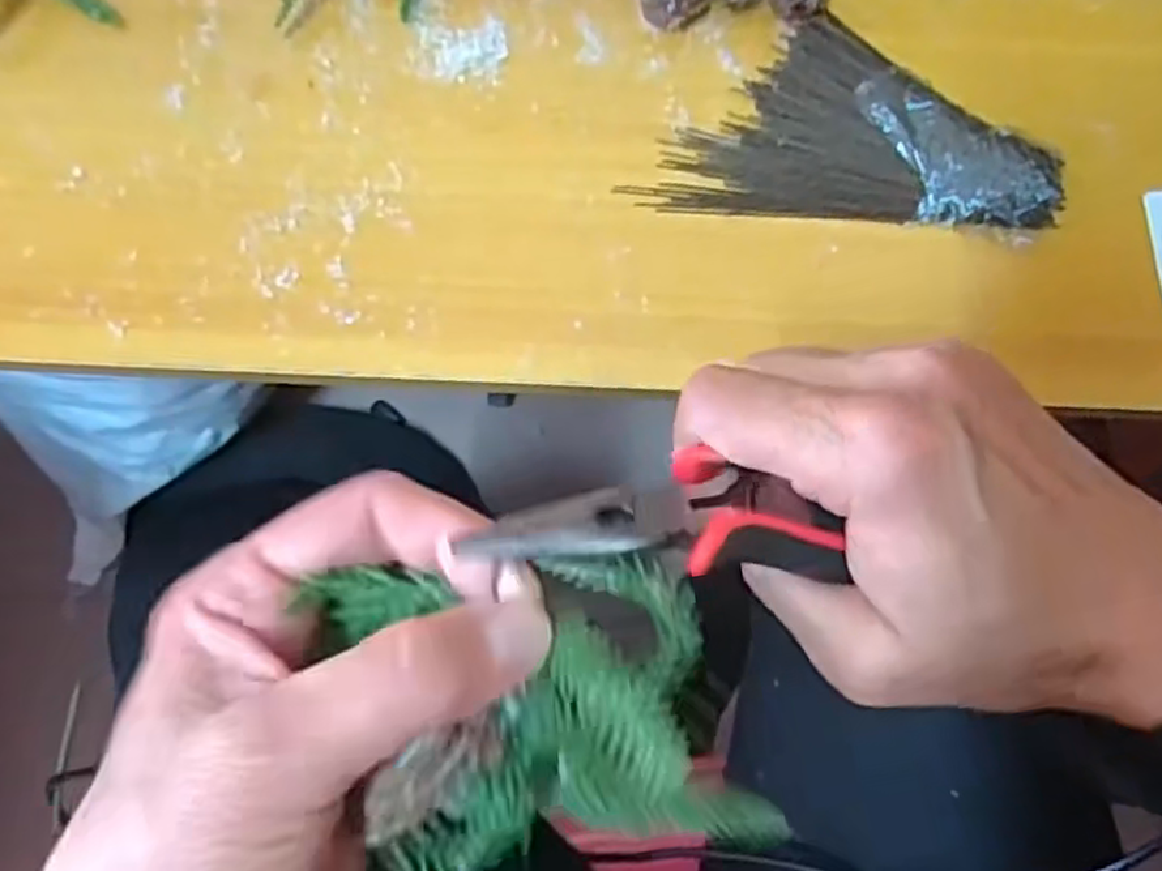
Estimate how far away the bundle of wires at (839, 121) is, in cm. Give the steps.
Edges: (616, 189), (1058, 214)
Actual size: about 16.6 cm
Size in the image = sqrt((1058 - 616)^2 + (214 - 189)^2) = 443 px
Focal length: about 950 px
Depth = focal length * actual size / size in the image = 950 * 16.6 / 443 = 35.6 cm
